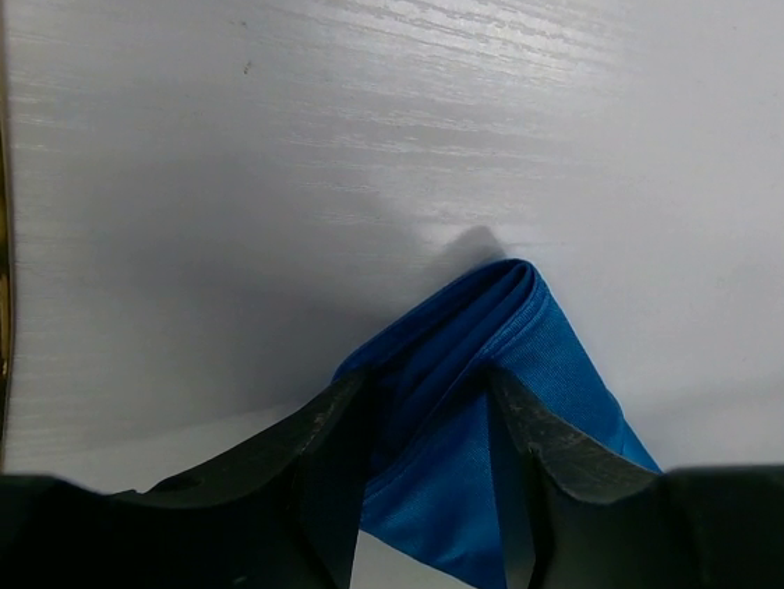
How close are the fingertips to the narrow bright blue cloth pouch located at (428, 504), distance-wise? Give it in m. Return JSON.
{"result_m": 0.044}
